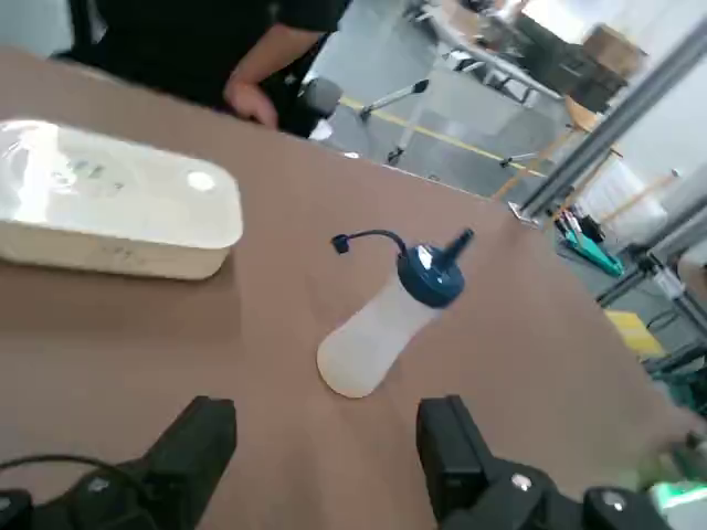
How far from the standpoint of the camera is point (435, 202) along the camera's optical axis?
0.769 meters

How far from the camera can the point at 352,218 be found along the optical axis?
609mm

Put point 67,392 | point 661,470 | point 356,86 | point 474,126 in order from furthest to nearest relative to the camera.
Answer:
1. point 356,86
2. point 474,126
3. point 661,470
4. point 67,392

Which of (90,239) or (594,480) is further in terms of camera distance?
(594,480)

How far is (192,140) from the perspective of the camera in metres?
0.546

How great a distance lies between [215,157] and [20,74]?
0.222 m

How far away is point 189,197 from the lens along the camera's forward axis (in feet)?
1.281

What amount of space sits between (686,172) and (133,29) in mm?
3497

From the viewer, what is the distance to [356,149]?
242.8 cm

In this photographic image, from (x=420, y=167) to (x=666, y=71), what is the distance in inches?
79.15

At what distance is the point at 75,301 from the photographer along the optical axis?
34.1 cm

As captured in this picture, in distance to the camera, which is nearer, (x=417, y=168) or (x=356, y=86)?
(x=417, y=168)

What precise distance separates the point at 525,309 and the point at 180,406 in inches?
20.95

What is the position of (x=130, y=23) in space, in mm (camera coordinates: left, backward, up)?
(433, -811, 471)

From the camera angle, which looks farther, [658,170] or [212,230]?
[658,170]

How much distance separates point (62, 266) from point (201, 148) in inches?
9.97

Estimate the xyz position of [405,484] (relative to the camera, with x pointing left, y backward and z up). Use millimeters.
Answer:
(-43, -376, -190)

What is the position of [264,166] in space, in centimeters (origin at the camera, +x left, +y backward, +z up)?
(12.7, -58.7, 14.2)

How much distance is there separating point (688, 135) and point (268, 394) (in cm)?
373.1

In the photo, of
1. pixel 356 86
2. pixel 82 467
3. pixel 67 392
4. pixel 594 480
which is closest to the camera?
pixel 82 467

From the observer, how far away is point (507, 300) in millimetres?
666

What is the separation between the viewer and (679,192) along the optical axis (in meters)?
3.010

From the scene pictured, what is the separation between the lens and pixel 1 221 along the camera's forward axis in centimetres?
29.4
